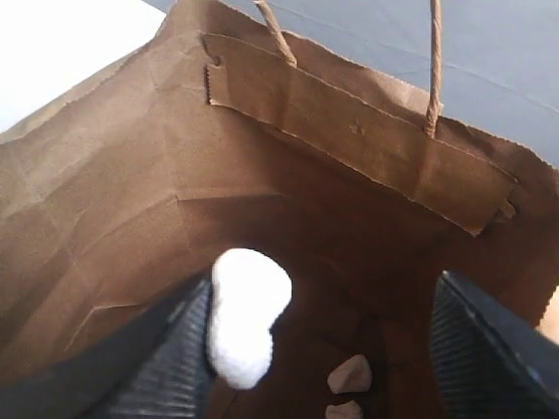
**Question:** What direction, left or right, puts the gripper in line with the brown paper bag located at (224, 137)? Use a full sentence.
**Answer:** To bring the tool in line with the brown paper bag located at (224, 137), nudge it left.

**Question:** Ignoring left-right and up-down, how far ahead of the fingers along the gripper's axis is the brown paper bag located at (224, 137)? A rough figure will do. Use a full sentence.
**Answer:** Along the tool axis, the brown paper bag located at (224, 137) sits beyond the tool tip by 18 cm.

